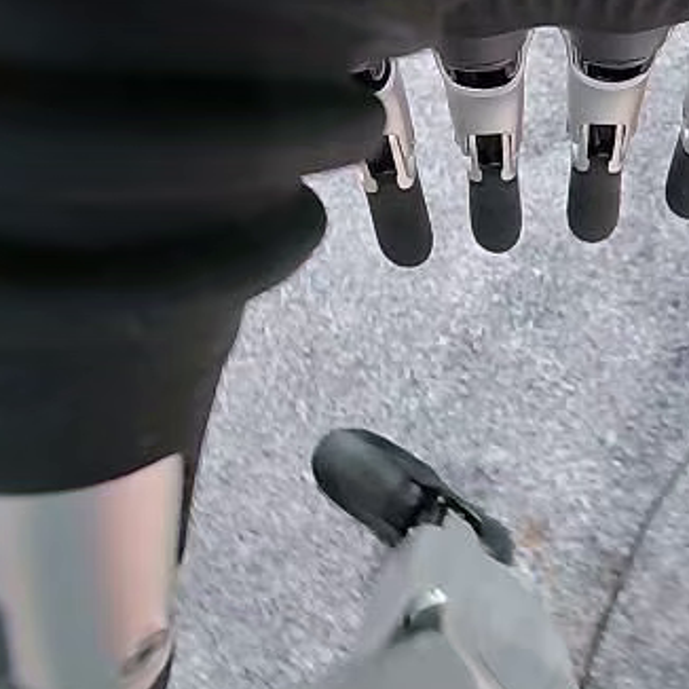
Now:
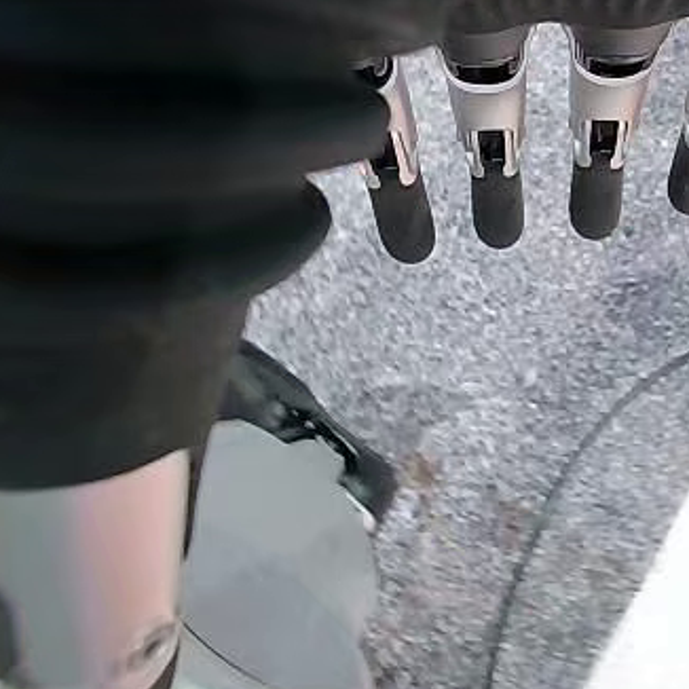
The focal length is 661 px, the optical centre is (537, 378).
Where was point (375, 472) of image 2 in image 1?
[495, 535]
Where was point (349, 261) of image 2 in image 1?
[451, 361]
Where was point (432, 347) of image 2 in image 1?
[526, 423]
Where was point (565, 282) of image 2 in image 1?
[628, 353]
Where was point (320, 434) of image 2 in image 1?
[449, 507]
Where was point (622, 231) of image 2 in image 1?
[671, 305]
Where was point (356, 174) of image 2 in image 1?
[448, 293]
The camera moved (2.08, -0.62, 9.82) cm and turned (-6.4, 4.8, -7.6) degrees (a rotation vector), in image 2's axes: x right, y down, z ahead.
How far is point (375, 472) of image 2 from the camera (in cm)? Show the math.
In image 1: (495, 535)
Lens distortion: small
Without the rotation = (495, 535) rotated by (6.4, -4.8, 7.6) degrees = (425, 450)
Parallax in x = 425 - 375 = 50 px
Pixels from centre = 425 - 537 = -112 px
Depth = (focal length * move right - pixels from centre * move ahead) / parallax = (661 * 2.08 - (-112) * 9.82) / 50 = (1374.88 - (-1099.84)) / 50 = 2474.72 / 50 = 49.5 cm
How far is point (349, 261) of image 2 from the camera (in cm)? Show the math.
In image 1: (451, 361)
Lens distortion: small
Without the rotation = (451, 361) rotated by (6.4, -4.8, 7.6) degrees = (401, 271)
Parallax in x = 401 - 349 = 52 px
Pixels from centre = 401 - 537 = -136 px
Depth = (focal length * move right - pixels from centre * move ahead) / parallax = (661 * 2.08 - (-136) * 9.82) / 52 = (1374.88 - (-1335.52)) / 52 = 2710.4 / 52 = 52.1 cm
